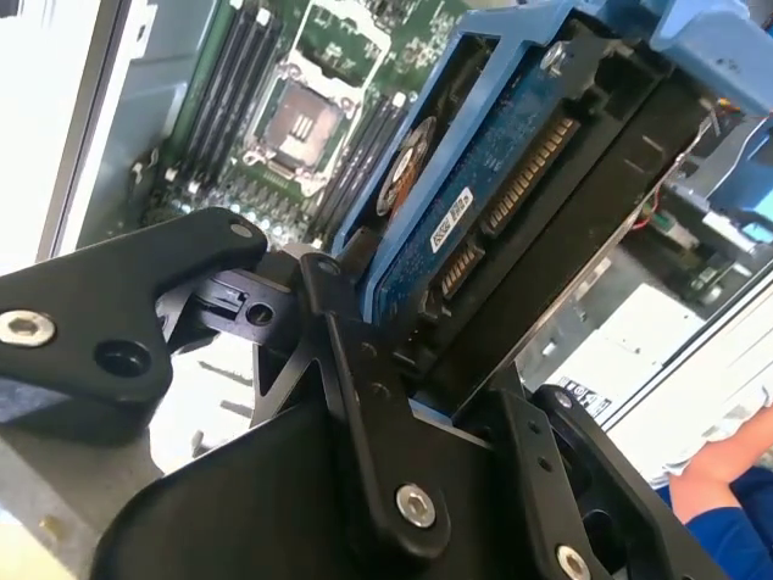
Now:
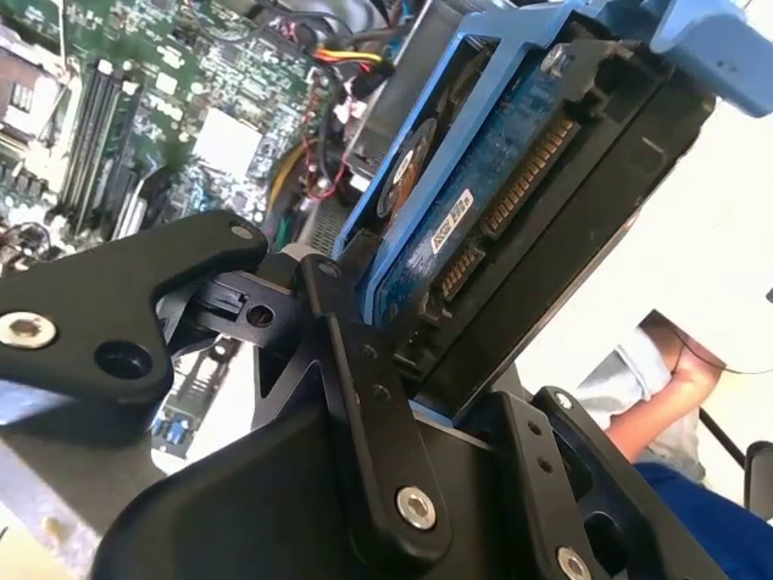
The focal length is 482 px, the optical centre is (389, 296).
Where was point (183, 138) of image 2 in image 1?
hidden
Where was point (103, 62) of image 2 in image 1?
[398, 95]
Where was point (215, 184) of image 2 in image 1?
hidden
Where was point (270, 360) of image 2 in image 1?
on the gripper
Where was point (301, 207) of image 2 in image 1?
hidden
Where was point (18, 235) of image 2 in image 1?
hidden
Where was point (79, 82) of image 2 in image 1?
[360, 112]
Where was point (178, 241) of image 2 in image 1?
on the gripper
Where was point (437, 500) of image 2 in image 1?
on the gripper
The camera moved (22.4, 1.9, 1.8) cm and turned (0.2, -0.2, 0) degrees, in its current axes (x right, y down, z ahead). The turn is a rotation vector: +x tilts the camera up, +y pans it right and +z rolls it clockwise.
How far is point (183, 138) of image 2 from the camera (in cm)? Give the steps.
Match in image 1: hidden, so can't triangulate
Depth by eye ≈ 40.3 cm
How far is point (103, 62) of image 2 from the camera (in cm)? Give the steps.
Match in image 1: (398, 95)
Lens distortion: small
With the camera's turn undone = (398, 95) rotated by (-0.2, 0.2, 0) degrees = (400, 97)
Disparity in x = 400 - 103 = 297 px
Pixels from centre = 400 - 389 = 11 px
Depth = (focal length · move right - pixels from centre · move ahead) / disparity = (482 · 22.4 - 11 · 1.8) / 297 = (10796.8 - 19.8) / 297 = 10777 / 297 = 36.3 cm
